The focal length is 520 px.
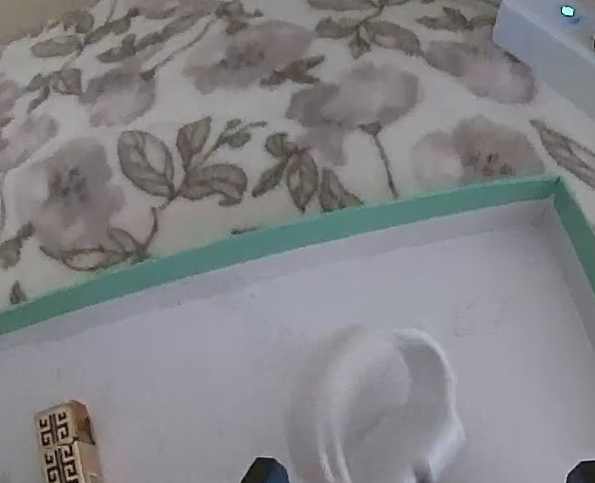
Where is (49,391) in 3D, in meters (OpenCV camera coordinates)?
(-0.112, 0.059, 0.204)

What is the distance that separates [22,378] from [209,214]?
115 millimetres

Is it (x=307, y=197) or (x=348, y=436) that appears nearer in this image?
(x=348, y=436)

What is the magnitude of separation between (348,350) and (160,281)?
0.257 ft

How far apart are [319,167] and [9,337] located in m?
0.161

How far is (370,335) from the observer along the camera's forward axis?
19.1cm

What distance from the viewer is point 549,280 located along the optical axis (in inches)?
7.50

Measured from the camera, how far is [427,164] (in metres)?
0.233

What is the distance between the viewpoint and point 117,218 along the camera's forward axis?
0.249m

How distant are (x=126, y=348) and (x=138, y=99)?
15.5cm

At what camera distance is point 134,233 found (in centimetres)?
24.2

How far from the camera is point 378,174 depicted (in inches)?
9.20

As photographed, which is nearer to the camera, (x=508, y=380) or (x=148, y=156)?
(x=508, y=380)

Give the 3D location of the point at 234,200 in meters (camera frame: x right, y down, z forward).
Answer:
(-0.030, -0.019, 0.241)

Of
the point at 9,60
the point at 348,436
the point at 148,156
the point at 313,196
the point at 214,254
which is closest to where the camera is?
the point at 348,436

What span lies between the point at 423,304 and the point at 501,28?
0.178m

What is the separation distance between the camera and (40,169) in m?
0.273

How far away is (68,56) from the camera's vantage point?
0.342 meters

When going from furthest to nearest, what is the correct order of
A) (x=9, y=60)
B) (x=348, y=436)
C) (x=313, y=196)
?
(x=9, y=60) > (x=313, y=196) > (x=348, y=436)

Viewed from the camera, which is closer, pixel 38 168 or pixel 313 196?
pixel 313 196

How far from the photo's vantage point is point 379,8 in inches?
12.09

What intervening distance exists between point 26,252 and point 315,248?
0.158m

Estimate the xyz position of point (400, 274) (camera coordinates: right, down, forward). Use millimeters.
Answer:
(40, 13, 202)
